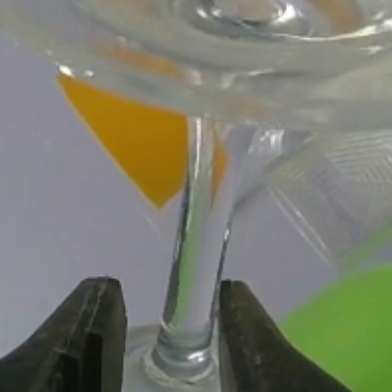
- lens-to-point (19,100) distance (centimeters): 94.2
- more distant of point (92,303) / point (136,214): point (136,214)
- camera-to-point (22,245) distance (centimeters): 92.0
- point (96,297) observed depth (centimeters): 13.0
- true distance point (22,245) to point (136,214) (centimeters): 14.0
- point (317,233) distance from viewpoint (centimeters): 37.5
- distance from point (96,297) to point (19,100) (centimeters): 84.7
